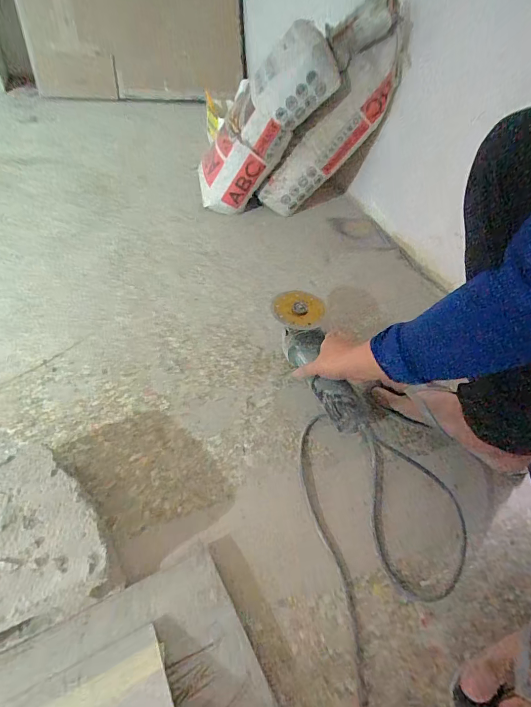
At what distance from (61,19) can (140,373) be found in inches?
63.34

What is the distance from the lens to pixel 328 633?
44.4 centimetres

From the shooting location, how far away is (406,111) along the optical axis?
109.3 centimetres

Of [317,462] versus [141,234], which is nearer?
[317,462]

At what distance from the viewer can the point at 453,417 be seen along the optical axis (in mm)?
634

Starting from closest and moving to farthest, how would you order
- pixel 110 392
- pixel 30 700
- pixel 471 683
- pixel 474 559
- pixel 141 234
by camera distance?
pixel 30 700
pixel 471 683
pixel 474 559
pixel 110 392
pixel 141 234

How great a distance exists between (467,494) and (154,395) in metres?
0.532

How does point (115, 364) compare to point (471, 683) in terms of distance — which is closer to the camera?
point (471, 683)

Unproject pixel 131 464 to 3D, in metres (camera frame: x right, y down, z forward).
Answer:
(-0.200, 0.167, 0.568)

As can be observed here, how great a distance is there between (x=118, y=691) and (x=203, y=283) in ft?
2.333

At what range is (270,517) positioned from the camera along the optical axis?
53.0 cm

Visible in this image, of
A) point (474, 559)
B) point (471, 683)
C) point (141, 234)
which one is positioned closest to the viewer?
point (471, 683)

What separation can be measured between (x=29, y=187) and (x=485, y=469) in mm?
1344

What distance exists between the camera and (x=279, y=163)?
1082mm

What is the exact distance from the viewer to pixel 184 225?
1.052 meters

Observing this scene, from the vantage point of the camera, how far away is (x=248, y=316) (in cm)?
82.6

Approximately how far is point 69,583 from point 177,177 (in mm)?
1233

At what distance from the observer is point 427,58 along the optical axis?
100.1 cm

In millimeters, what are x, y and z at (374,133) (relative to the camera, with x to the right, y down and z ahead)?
(314, -635, 1096)

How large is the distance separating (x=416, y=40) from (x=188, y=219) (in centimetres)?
72.0

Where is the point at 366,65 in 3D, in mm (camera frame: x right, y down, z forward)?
(265, -759, 1000)

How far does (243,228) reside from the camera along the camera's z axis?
113.2 centimetres
